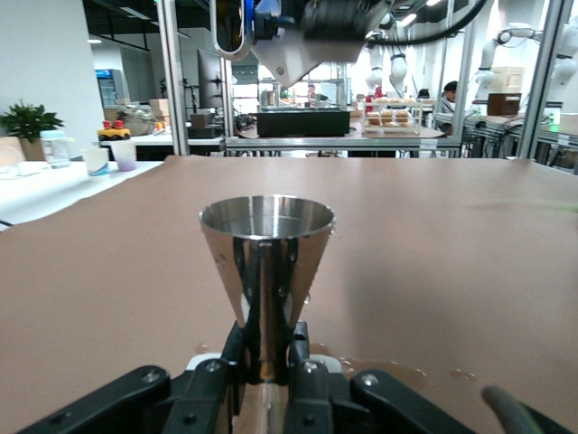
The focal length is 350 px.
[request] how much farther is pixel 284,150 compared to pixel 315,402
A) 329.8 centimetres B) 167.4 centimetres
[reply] B
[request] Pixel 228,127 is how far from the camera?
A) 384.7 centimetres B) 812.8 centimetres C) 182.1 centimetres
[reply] C
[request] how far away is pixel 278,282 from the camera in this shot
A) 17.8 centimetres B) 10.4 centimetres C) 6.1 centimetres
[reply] B
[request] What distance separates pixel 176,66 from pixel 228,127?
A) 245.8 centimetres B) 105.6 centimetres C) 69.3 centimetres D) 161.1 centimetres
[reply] C
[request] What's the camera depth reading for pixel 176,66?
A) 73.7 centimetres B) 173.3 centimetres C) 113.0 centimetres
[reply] C
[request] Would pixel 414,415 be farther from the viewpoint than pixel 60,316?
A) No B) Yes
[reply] A
